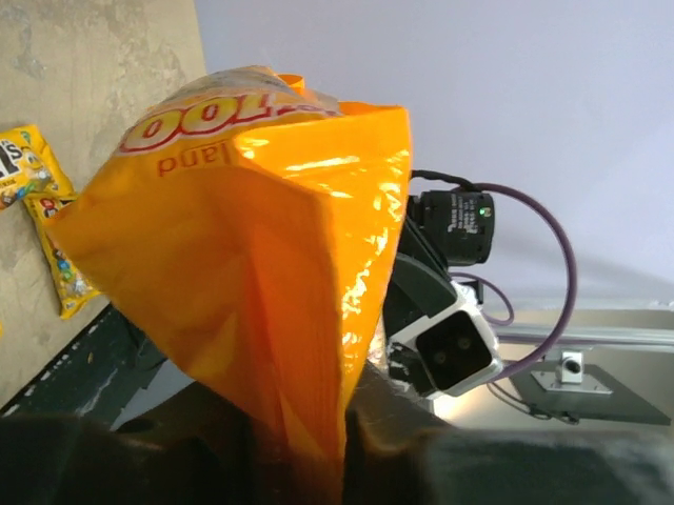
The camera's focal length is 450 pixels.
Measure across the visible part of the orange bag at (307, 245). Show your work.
Actual span: about 6.0 cm
Edges: (179, 366), (409, 151)
Apparent span = sqrt((409 - 179)^2 + (366 - 151)^2) = 315 px
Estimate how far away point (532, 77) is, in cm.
69.9
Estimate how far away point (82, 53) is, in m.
0.445
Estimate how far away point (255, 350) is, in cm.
7.7
